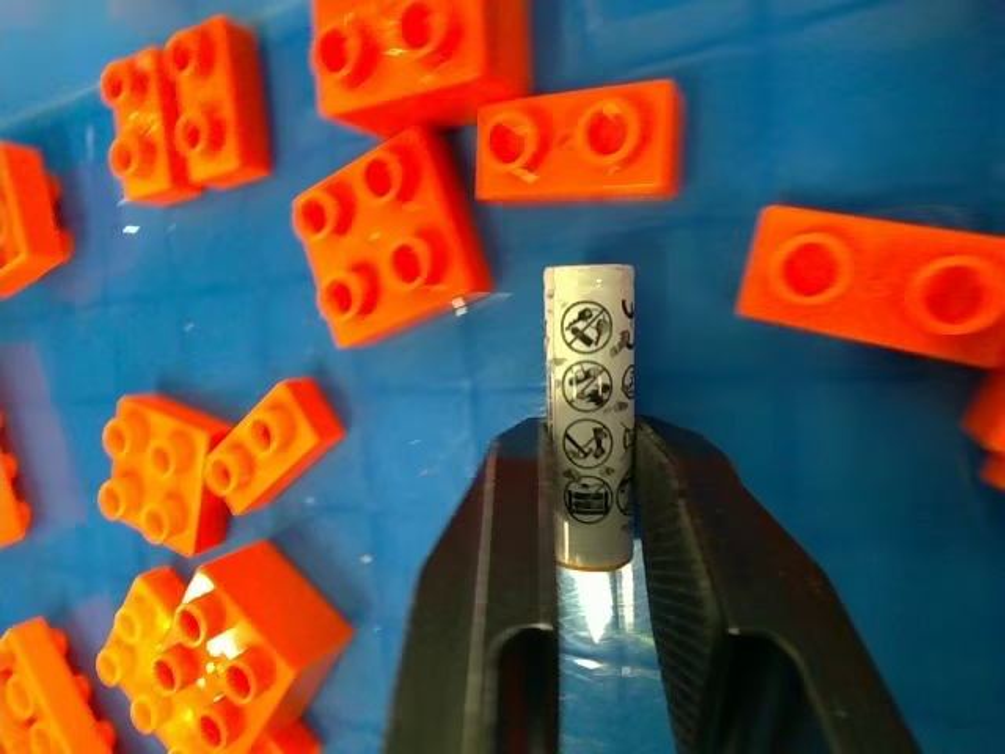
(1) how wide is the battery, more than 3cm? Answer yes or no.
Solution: no
